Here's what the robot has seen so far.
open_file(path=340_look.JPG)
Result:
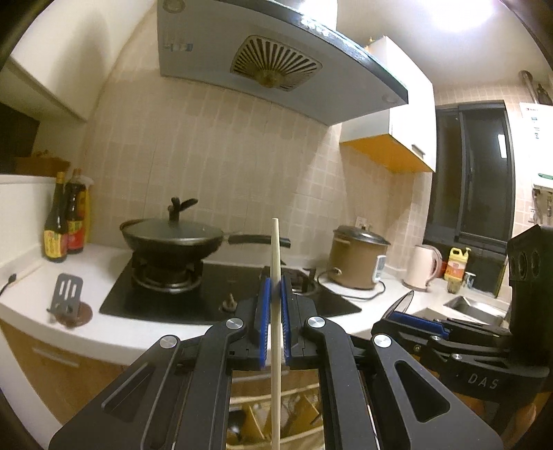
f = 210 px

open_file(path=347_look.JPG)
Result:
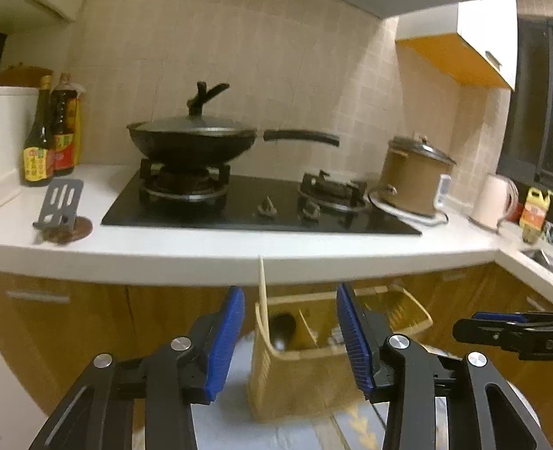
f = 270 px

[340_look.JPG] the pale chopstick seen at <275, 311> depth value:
11cm
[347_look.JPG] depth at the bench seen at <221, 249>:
39cm
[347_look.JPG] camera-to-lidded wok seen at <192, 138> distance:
47cm
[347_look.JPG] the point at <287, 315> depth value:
26cm
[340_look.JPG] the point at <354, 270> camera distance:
82cm
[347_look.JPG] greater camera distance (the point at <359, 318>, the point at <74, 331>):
the point at <74, 331>
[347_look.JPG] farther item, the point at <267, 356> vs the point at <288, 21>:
the point at <288, 21>
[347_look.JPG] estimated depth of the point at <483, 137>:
101cm
